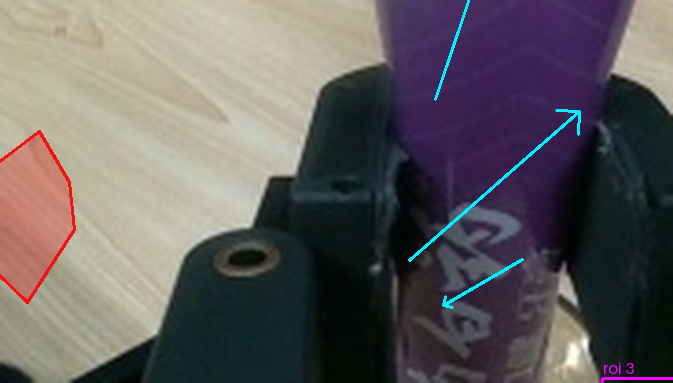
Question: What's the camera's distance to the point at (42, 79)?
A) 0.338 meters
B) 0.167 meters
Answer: A)

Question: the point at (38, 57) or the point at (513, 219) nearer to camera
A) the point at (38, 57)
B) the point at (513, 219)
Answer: B)

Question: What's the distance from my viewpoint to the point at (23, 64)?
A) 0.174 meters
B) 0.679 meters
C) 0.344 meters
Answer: C)

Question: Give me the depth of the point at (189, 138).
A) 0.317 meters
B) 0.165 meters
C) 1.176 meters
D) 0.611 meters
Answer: A)

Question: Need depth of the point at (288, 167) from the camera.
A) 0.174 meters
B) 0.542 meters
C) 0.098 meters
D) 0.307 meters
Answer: D)

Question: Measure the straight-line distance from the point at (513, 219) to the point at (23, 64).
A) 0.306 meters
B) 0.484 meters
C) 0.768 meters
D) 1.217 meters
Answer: A)

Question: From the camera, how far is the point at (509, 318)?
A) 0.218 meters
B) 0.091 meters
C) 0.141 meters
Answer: B)

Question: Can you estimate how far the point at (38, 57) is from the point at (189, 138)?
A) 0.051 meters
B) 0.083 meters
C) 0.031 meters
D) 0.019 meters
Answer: B)

